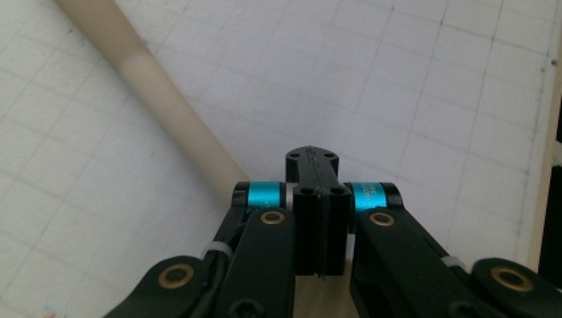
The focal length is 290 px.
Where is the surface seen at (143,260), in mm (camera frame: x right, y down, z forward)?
(-51, 38, 106)

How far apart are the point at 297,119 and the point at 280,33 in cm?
4.5

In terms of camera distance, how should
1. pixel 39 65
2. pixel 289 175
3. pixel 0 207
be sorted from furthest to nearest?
pixel 39 65, pixel 0 207, pixel 289 175

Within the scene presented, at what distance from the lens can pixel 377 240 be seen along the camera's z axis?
60 millimetres

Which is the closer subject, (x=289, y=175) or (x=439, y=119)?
(x=289, y=175)

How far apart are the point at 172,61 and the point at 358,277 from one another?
119mm

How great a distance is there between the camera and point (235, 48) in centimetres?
13.3

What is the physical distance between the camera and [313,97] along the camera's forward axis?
12.4 centimetres

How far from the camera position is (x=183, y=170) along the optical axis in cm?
11.6

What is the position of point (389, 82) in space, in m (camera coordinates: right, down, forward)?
(0.047, -0.033, 0.126)

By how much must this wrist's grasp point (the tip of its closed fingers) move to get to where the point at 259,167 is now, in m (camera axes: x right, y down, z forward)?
(-0.018, -0.004, 0.002)

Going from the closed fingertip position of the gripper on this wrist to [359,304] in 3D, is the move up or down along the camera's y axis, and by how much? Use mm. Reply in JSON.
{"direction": "down", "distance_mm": 27}

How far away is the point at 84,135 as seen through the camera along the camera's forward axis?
12.2cm

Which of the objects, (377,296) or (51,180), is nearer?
(377,296)

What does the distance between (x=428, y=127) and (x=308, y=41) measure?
2.58 inches

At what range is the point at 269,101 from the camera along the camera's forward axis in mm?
125

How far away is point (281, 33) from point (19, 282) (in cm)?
14.5

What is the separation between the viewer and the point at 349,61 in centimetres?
12.9

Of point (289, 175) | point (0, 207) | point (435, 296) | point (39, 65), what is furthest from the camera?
point (39, 65)

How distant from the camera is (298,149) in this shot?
9.6 centimetres

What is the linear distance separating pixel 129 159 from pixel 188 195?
0.03 meters

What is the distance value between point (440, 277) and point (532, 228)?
3.38 inches

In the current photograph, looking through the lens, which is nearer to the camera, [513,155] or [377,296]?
[377,296]

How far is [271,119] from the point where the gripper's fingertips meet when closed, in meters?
0.03

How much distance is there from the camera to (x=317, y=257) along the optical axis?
7.4 cm

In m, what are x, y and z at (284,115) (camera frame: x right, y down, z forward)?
(0.001, -0.018, 0.122)

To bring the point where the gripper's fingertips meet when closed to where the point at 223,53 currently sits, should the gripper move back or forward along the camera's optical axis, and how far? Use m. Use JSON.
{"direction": "forward", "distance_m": 0.019}
